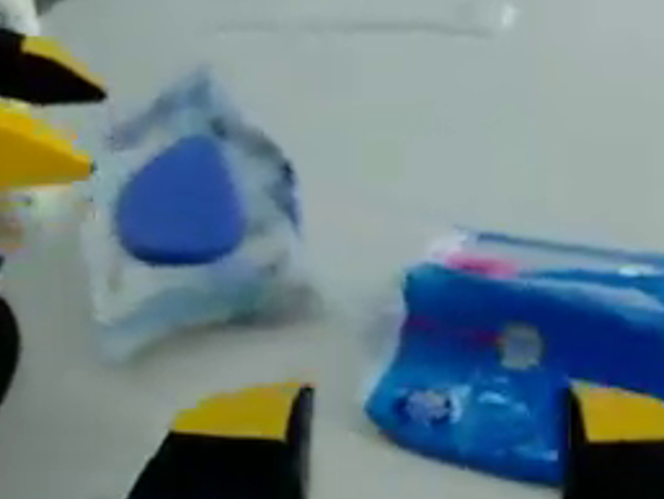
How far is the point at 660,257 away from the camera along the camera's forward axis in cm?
21.4

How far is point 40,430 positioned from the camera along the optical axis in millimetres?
230

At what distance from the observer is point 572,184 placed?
0.853ft

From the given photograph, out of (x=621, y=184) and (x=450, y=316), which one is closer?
(x=450, y=316)

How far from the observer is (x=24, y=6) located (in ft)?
2.125

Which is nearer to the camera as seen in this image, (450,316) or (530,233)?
(450,316)

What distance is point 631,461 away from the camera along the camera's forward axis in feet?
0.240

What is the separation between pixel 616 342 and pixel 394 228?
0.410 ft

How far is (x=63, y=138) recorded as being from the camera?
0.589ft

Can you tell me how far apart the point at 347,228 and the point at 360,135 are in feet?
0.261

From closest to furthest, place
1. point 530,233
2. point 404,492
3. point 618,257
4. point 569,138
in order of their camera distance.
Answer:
point 404,492 < point 618,257 < point 530,233 < point 569,138

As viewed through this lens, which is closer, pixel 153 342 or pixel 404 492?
pixel 404 492

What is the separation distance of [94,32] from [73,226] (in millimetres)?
394

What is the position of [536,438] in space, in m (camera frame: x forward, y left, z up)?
(0.174, -0.067, -0.068)

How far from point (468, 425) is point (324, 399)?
0.059 meters

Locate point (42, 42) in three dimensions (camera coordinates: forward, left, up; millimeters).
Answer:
(220, 141, 88)

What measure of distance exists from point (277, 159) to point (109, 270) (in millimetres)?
116

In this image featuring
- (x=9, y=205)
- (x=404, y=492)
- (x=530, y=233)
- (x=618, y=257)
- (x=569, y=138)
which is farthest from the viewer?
(x=9, y=205)

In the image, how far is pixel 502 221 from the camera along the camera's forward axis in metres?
0.256

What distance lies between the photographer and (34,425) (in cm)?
23.2

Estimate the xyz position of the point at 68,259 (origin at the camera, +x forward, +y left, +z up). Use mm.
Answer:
(308, 161, -12)

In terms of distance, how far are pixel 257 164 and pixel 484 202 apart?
0.135 m

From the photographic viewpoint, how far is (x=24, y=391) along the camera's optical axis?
0.810 feet
